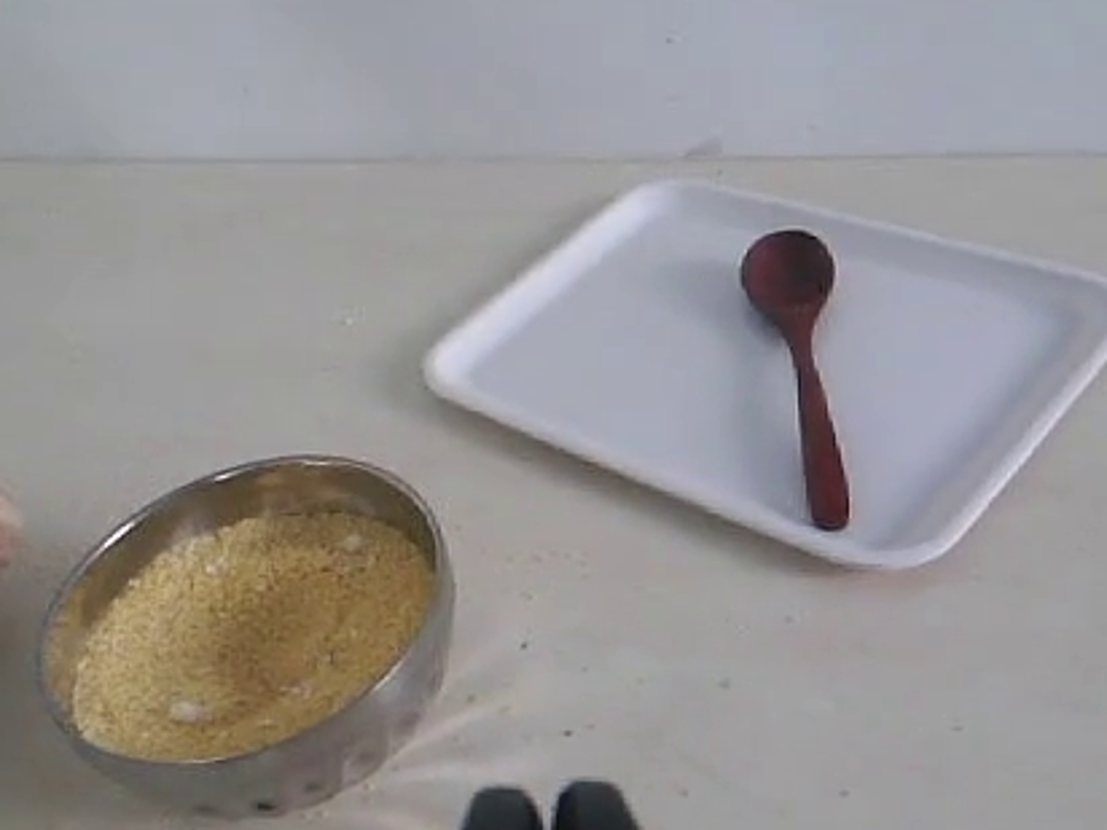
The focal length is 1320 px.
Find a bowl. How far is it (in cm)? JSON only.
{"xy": [347, 745], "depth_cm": 40.0}
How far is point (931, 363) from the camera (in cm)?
55.6
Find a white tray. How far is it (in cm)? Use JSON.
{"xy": [627, 355], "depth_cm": 59.8}
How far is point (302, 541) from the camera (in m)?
0.485
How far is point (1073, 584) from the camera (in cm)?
46.2
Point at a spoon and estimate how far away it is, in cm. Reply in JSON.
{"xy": [788, 267], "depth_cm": 60.0}
